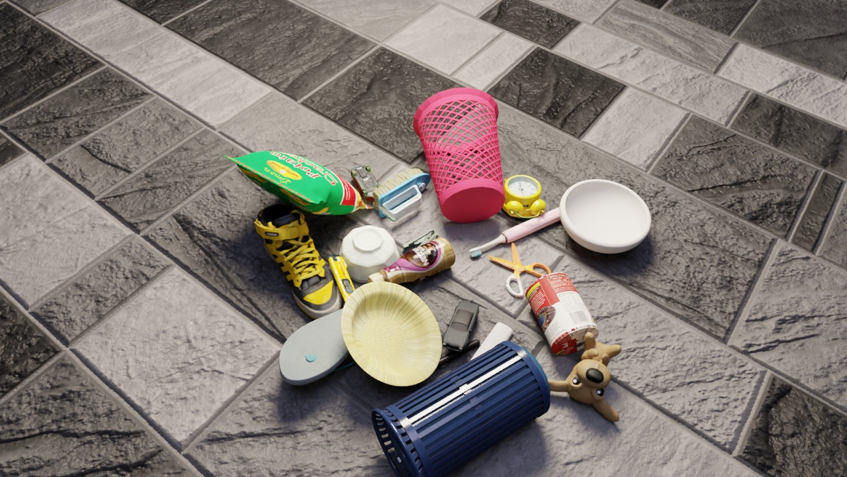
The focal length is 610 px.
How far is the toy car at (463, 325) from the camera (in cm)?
105.7
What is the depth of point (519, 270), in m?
1.152
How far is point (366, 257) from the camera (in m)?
1.115
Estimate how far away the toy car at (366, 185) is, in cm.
126.7
